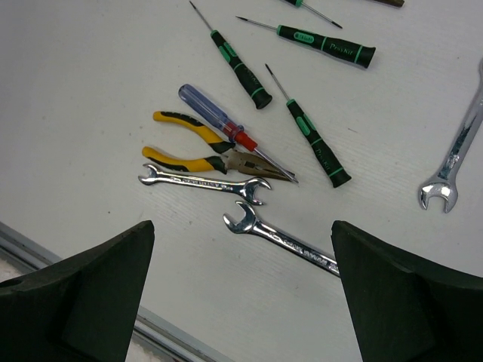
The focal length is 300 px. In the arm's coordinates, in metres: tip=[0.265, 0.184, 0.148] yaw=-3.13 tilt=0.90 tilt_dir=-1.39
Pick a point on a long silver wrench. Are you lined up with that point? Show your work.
Long silver wrench: pixel (250, 224)
Spot straight below the gripper: (275, 212)
Error right in the image ~ -0.025 m
Error up in the image ~ -0.013 m
Image right, in the arm's axes = (cos(yaw), sin(yaw)) = (cos(-3.13), sin(-3.13)) = (-1.000, -0.012)
Image up, in the arm's axes = (-sin(yaw), cos(yaw)) = (0.012, -1.000)
Move = error right * image right + error up * image up = -0.025 * (-1.000, -0.012) + (-0.013) * (0.012, -1.000) = (0.025, 0.013) m
Target = tip + move = (0.265, 0.184) + (0.025, 0.013) = (0.290, 0.197) m
Length of the move = sqrt(0.025**2 + 0.013**2) = 0.028 m
Lined up (within 0.02 m)? 0.028 >= 0.02, so no
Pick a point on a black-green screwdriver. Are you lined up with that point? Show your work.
Black-green screwdriver: pixel (355, 53)
Spot straight below the gripper: (275, 212)
Error right in the image ~ 0.079 m
Error up in the image ~ 0.149 m
Image right, in the arm's axes = (cos(yaw), sin(yaw)) = (cos(-3.13), sin(-3.13)) = (-1.000, -0.012)
Image up, in the arm's axes = (-sin(yaw), cos(yaw)) = (0.012, -1.000)
Move = error right * image right + error up * image up = 0.079 * (-1.000, -0.012) + 0.149 * (0.012, -1.000) = (-0.077, -0.150) m
Target = tip + move = (0.265, 0.184) + (-0.077, -0.150) = (0.188, 0.034) m
Length of the move = sqrt((-0.077)**2 + (-0.150)**2) = 0.169 m
Lined up (within 0.02 m)? 0.169 >= 0.02, so no
